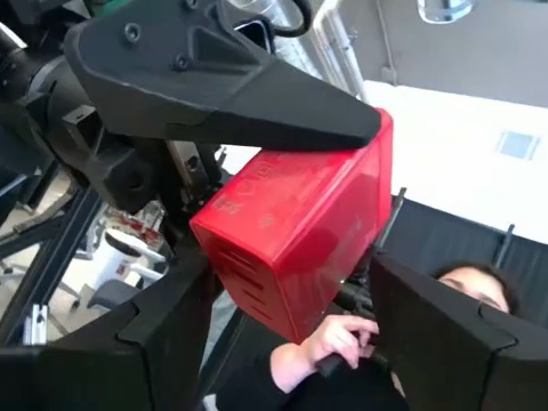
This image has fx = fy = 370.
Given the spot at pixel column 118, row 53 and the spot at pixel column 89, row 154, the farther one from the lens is the spot at pixel column 89, row 154.
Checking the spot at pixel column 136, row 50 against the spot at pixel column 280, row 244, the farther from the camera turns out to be the spot at pixel column 136, row 50.
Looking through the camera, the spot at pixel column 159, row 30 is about 10.9 cm away.
